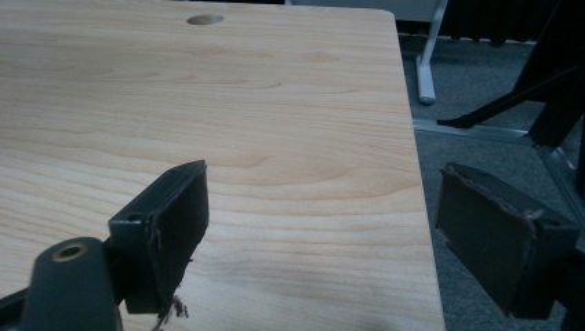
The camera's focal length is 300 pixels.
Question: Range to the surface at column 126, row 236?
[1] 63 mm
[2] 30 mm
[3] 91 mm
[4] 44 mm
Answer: 1

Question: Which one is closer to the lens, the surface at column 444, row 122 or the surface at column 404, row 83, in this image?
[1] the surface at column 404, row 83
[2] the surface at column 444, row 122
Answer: 1

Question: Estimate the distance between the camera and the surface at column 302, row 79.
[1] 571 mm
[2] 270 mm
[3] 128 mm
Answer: 2

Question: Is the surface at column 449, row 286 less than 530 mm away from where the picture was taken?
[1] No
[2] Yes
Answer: 1

